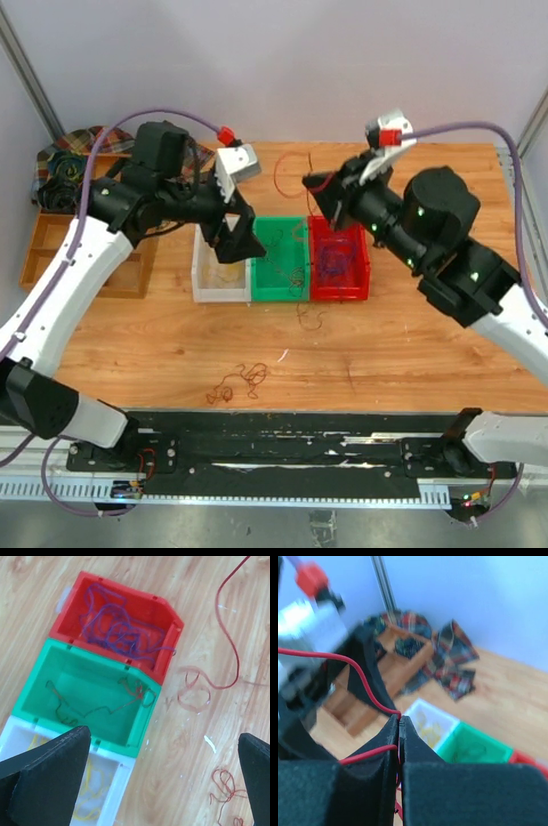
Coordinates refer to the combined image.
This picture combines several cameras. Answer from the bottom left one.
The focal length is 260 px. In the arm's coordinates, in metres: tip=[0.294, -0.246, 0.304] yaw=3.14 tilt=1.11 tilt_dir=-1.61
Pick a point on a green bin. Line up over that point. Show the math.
Green bin: at (144, 730)
Where the gripper would land: (153, 753)
Gap right in the image: about -0.017 m
Gap up in the image: about 0.035 m
Image right, in the arm's axes = (cos(yaw), sin(yaw)) = (cos(3.14), sin(3.14)) = (-1.000, 0.002)
Image up, in the arm's axes = (-sin(yaw), cos(yaw)) = (-0.002, -1.000)
Move = gap right * image right + gap up * image up = -0.017 * (-1.000, 0.002) + 0.035 * (-0.002, -1.000) = (0.017, -0.035) m
Target = tip + move = (0.294, -0.246) + (0.017, -0.035) = (0.311, -0.281) m
Length of the move = sqrt(0.017^2 + (-0.035)^2) = 0.039 m
Lined up before moving (within 0.02 m)? 0.039 >= 0.02, so no
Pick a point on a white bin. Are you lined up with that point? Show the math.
White bin: at (104, 803)
Where the gripper would land: (153, 753)
Gap right in the image: about -0.070 m
Gap up in the image: about -0.073 m
Image right, in the arm's axes = (cos(yaw), sin(yaw)) = (cos(3.14), sin(3.14)) = (-1.000, 0.002)
Image up, in the arm's axes = (-sin(yaw), cos(yaw)) = (-0.002, -1.000)
Move = gap right * image right + gap up * image up = -0.070 * (-1.000, 0.002) + (-0.073) * (-0.002, -1.000) = (0.070, 0.073) m
Target = tip + move = (0.294, -0.246) + (0.070, 0.073) = (0.364, -0.173) m
Length of the move = sqrt(0.070^2 + 0.073^2) = 0.101 m
Lined up (within 0.02 m)? 0.101 >= 0.02, so no
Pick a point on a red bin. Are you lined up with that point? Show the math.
Red bin: at (172, 637)
Where the gripper would land: (153, 753)
Gap right in the image: about 0.025 m
Gap up in the image: about 0.188 m
Image right, in the arm's axes = (cos(yaw), sin(yaw)) = (cos(3.14), sin(3.14)) = (-1.000, 0.002)
Image up, in the arm's axes = (-sin(yaw), cos(yaw)) = (-0.002, -1.000)
Move = gap right * image right + gap up * image up = 0.025 * (-1.000, 0.002) + 0.188 * (-0.002, -1.000) = (-0.025, -0.188) m
Target = tip + move = (0.294, -0.246) + (-0.025, -0.188) = (0.269, -0.434) m
Length of the move = sqrt((-0.025)^2 + (-0.188)^2) = 0.190 m
Lined up (within 0.02 m)? 0.190 >= 0.02, so no
